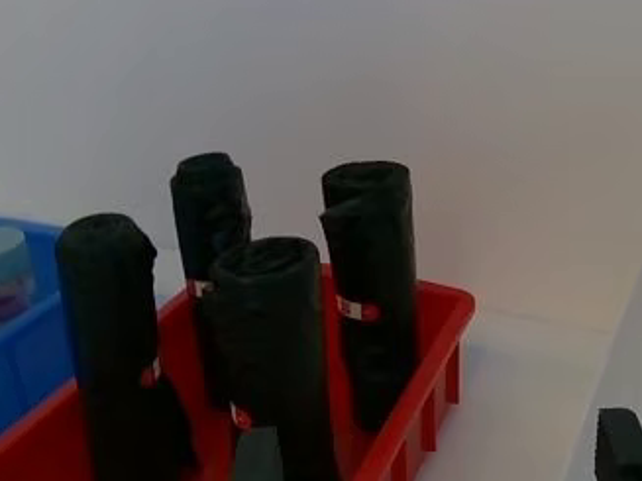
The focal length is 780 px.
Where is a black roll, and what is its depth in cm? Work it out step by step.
Location: (370, 228)
Edge pixels: (338, 298), (415, 294)
Size in the image = sqrt((415 - 338)**2 + (298 - 294)**2) = 77 px
Physical size ~ 4.2 cm
Depth = focal length * physical size / size in the image = 780 * 4.2 / 77 = 42.5 cm
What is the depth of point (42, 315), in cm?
46.5
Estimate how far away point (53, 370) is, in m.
0.482
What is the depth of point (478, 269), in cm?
58.7
